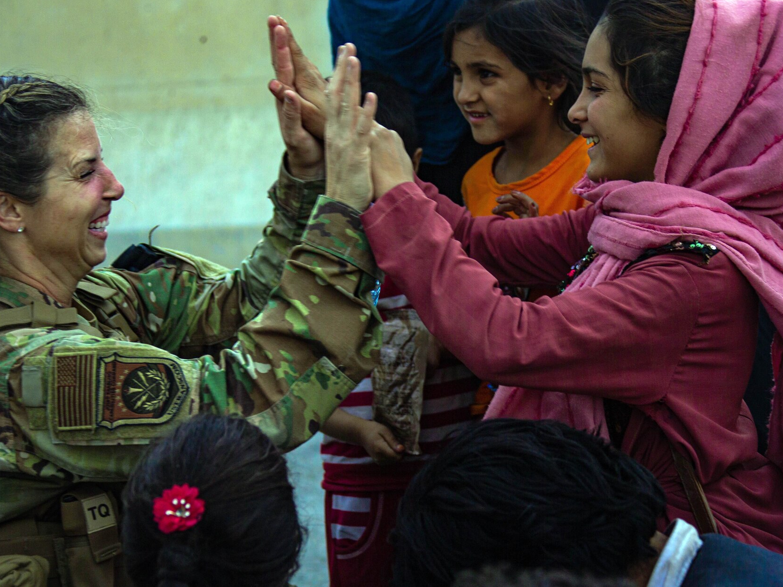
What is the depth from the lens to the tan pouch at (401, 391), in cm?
452.7
